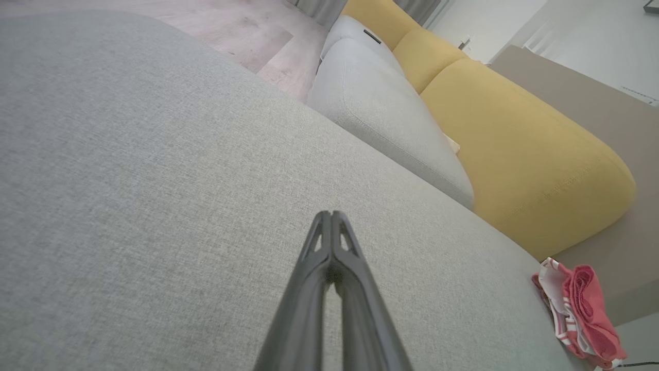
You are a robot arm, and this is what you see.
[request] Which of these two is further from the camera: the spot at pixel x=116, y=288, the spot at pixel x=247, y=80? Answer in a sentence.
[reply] Of the pair the spot at pixel x=116, y=288 and the spot at pixel x=247, y=80, the one farther out is the spot at pixel x=247, y=80.
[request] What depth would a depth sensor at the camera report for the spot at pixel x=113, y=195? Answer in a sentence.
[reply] From the lens, the spot at pixel x=113, y=195 is about 149 millimeters away.
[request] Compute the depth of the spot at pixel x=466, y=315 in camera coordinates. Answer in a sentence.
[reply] The spot at pixel x=466, y=315 sits 264 millimeters from the camera.
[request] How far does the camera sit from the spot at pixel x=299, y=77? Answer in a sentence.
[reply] The distance from the camera to the spot at pixel x=299, y=77 is 1551 millimeters.
